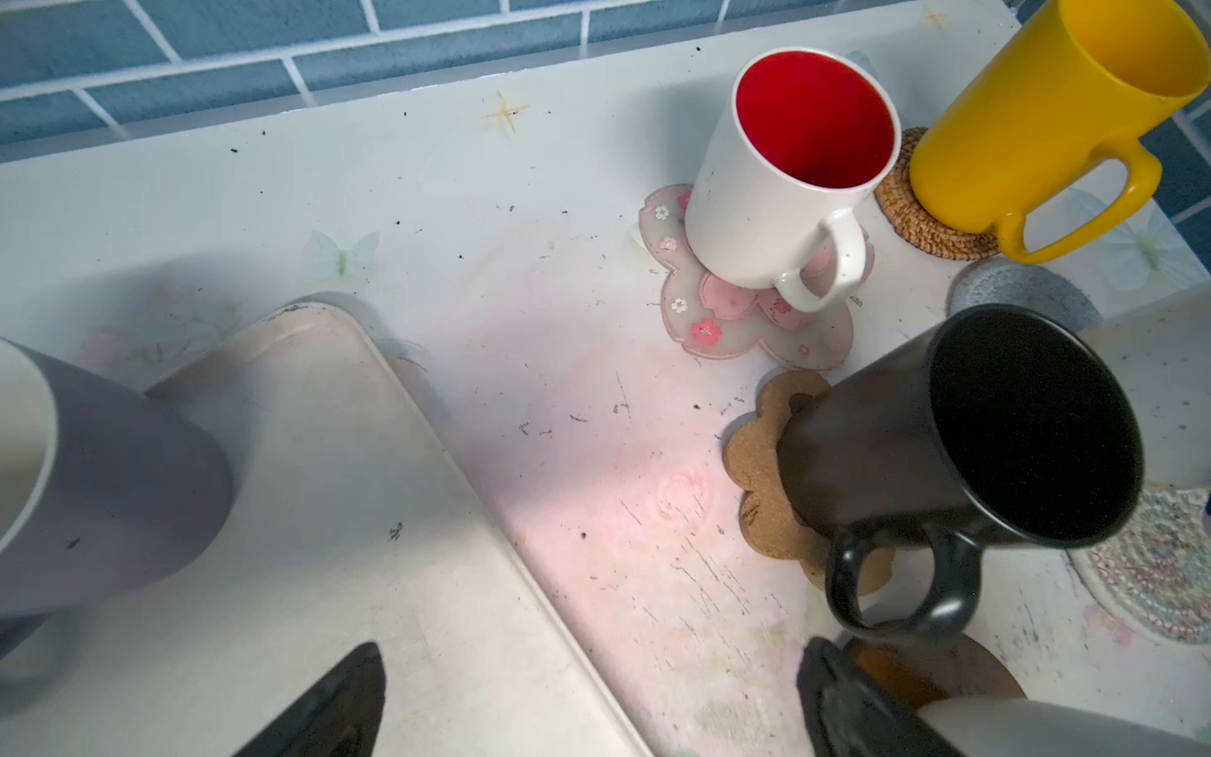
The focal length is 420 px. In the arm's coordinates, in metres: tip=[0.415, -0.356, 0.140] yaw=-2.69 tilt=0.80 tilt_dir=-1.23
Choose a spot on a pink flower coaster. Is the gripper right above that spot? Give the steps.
Pink flower coaster: pixel (722, 320)
Where the gripper would land: (564, 594)
Error right in the image: about 0.094 m
Error up in the image: about 0.144 m
Image right, in the arm's axes = (cos(yaw), sin(yaw)) = (cos(-2.69), sin(-2.69)) = (-0.900, -0.436)
Image up, in the arm's axes = (-sin(yaw), cos(yaw)) = (0.436, -0.900)
Move = error right * image right + error up * image up = 0.094 * (-0.900, -0.436) + 0.144 * (0.436, -0.900) = (-0.022, -0.171) m
Goal = tip + move = (0.415, -0.356) + (-0.022, -0.171) = (0.393, -0.527) m
Length of the move = sqrt((-0.022)^2 + (-0.171)^2) = 0.172 m
Lined up (within 0.02 m)? 0.172 >= 0.02, so no
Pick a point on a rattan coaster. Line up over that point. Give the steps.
Rattan coaster: pixel (918, 217)
Where the gripper would land: (564, 594)
Error right in the image: about 0.239 m
Error up in the image: about 0.222 m
Image right, in the arm's axes = (cos(yaw), sin(yaw)) = (cos(-2.69), sin(-2.69)) = (-0.900, -0.436)
Image up, in the arm's axes = (-sin(yaw), cos(yaw)) = (0.436, -0.900)
Move = error right * image right + error up * image up = 0.239 * (-0.900, -0.436) + 0.222 * (0.436, -0.900) = (-0.118, -0.304) m
Goal = tip + move = (0.415, -0.356) + (-0.118, -0.304) = (0.297, -0.660) m
Length of the move = sqrt((-0.118)^2 + (-0.304)^2) = 0.326 m
Lined up already (within 0.02 m)? 0.326 >= 0.02, so no
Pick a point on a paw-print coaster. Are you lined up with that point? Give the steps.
Paw-print coaster: pixel (753, 453)
Where the gripper would land: (564, 594)
Error right in the image: about 0.103 m
Error up in the image: about 0.067 m
Image right, in the arm's axes = (cos(yaw), sin(yaw)) = (cos(-2.69), sin(-2.69)) = (-0.900, -0.436)
Image up, in the arm's axes = (-sin(yaw), cos(yaw)) = (0.436, -0.900)
Move = error right * image right + error up * image up = 0.103 * (-0.900, -0.436) + 0.067 * (0.436, -0.900) = (-0.063, -0.105) m
Goal = tip + move = (0.415, -0.356) + (-0.063, -0.105) = (0.352, -0.461) m
Length of the move = sqrt((-0.063)^2 + (-0.105)^2) = 0.122 m
Lined up (within 0.02 m)? 0.122 >= 0.02, so no
